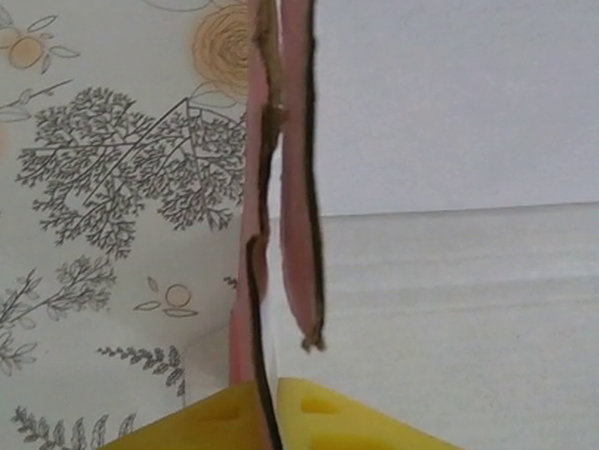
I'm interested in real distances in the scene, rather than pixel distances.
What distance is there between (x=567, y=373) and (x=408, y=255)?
0.060 metres

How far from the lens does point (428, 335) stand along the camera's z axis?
19.0 centimetres

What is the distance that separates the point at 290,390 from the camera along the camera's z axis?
0.088 metres

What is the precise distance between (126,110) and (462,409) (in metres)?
0.146

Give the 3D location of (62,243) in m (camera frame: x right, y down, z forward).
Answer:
(-0.075, 0.006, 0.177)

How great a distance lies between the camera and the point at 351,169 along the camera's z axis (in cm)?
19.0

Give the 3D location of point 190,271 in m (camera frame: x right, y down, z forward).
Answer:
(-0.034, 0.014, 0.179)

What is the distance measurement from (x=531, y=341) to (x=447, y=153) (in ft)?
0.223

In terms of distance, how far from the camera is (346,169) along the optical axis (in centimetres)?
18.9

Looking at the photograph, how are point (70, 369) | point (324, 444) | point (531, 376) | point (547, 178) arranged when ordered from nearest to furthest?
1. point (324, 444)
2. point (70, 369)
3. point (531, 376)
4. point (547, 178)

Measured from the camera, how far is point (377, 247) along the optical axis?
19.2cm

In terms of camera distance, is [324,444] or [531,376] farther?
[531,376]

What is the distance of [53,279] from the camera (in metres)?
0.174

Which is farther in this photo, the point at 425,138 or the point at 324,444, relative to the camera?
the point at 425,138

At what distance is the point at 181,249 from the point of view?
0.593 feet

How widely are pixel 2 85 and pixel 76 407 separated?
11.0 cm

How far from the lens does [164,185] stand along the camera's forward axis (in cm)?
18.6

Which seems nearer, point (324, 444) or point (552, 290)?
point (324, 444)

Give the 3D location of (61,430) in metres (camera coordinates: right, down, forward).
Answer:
(-0.068, 0.059, 0.163)

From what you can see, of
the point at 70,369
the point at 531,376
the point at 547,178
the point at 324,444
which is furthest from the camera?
the point at 547,178

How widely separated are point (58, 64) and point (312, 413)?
0.537 ft

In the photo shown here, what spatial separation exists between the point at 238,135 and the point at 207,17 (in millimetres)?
49

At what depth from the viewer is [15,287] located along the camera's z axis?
0.563ft
